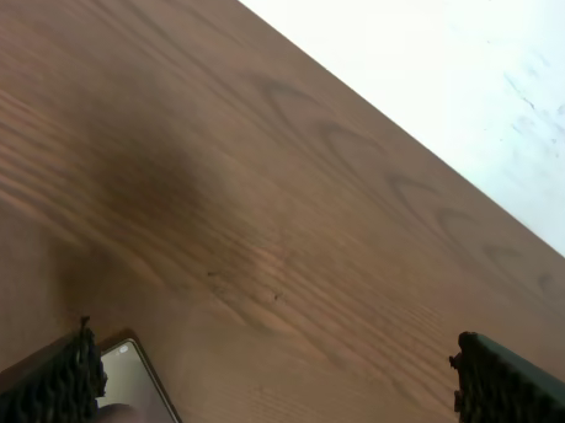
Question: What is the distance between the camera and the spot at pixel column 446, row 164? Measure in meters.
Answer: about 0.603 meters

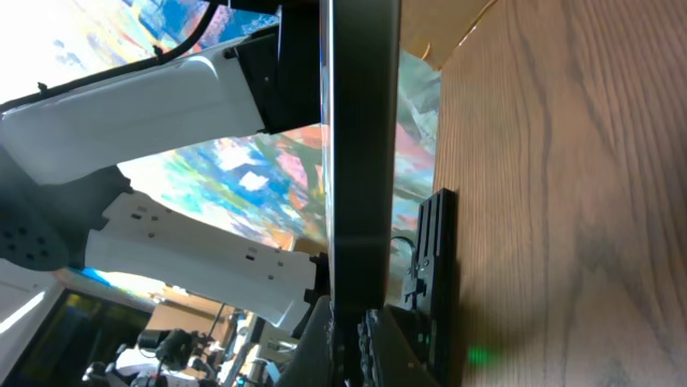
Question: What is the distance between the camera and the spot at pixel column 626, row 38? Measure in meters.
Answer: about 0.309 meters

